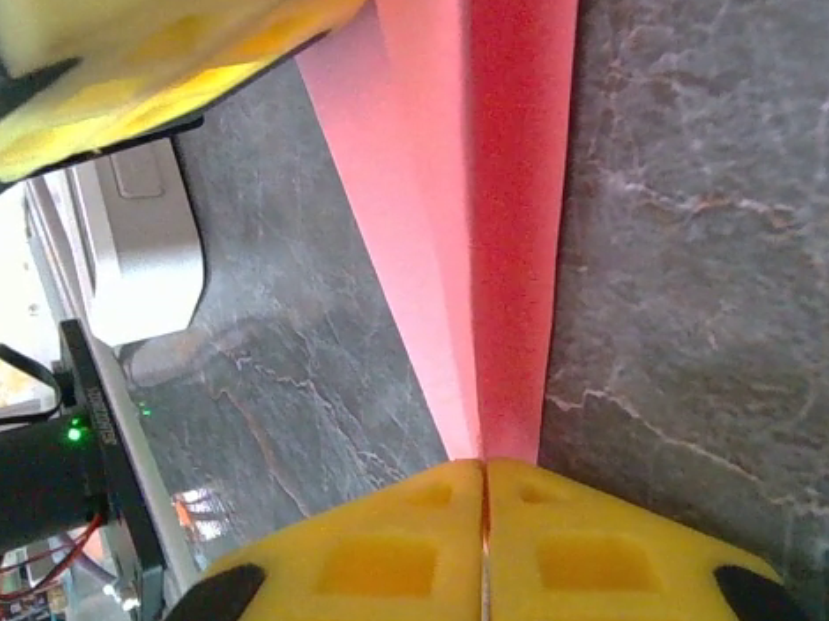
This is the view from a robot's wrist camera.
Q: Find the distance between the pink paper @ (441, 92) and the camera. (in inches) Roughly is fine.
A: About 3in
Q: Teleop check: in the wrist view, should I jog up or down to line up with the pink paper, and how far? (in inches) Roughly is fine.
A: 2in up
